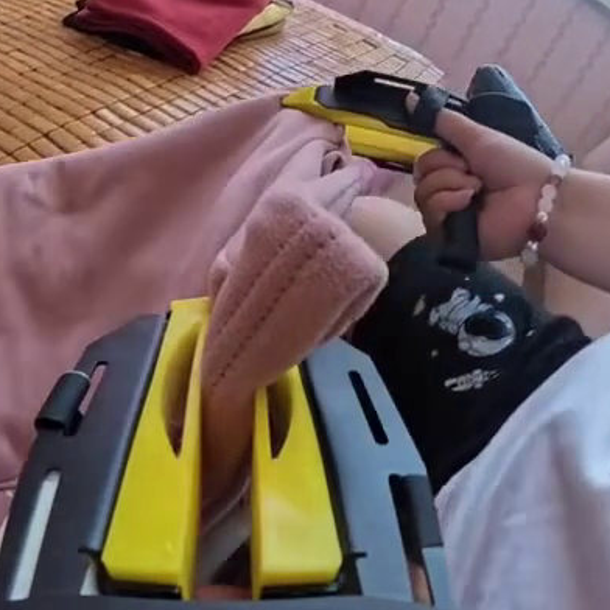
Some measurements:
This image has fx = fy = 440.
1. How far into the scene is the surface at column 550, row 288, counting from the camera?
Its depth is about 163.9 centimeters.
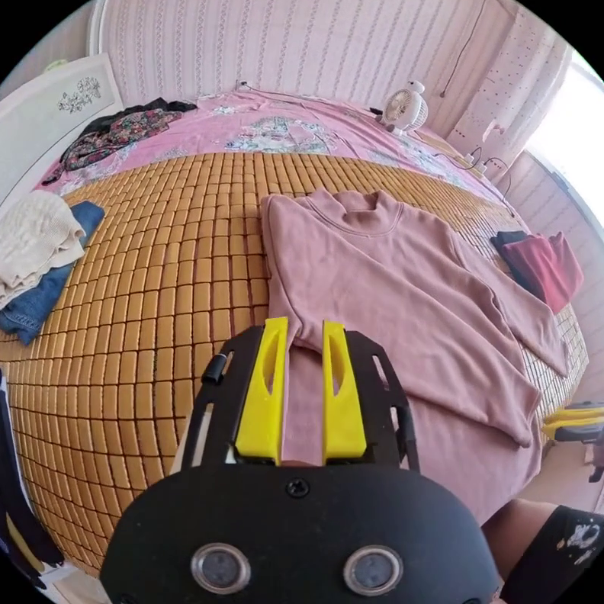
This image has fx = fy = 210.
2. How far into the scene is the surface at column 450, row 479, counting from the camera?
Its depth is about 18.2 centimeters.
